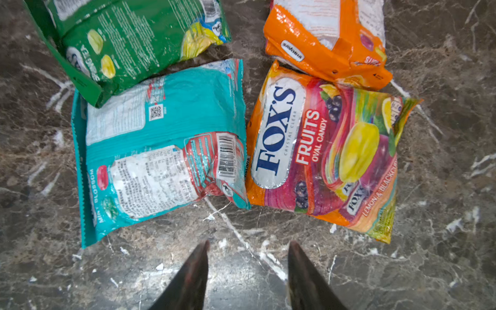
Q: If a person looks straight into the lens, is the orange plastic packet at (324, 36) on their right side relative to the green packet at (112, 42)? Return JSON.
A: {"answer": "no"}
Q: To wedge a folded napkin into the gap between the orange plastic packet at (324, 36) and the green packet at (112, 42), which side of the orange plastic packet at (324, 36) should it go against, from the camera's view: left or right? Return JSON.
A: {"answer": "left"}
